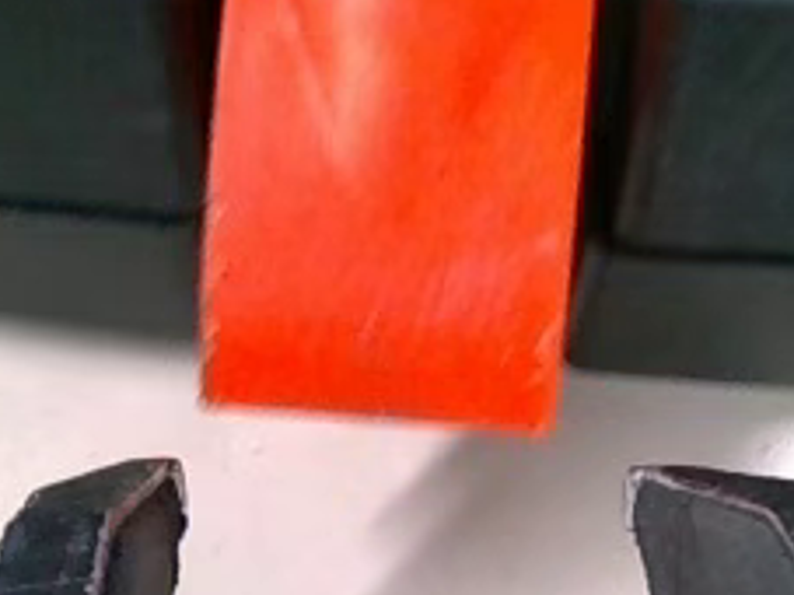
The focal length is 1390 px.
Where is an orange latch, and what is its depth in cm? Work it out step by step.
Position in the image: (400, 162)
Endpoints: (209, 155), (582, 185)
Apparent size = sqrt((582 - 209)**2 + (185 - 155)**2) = 374 px
Actual size ~ 2.8 cm
Distance from the camera = focal length * actual size / apparent size = 1390 * 2.8 / 374 = 10.4 cm
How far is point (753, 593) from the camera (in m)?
0.09
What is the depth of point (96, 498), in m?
0.10
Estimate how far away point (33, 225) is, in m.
0.13
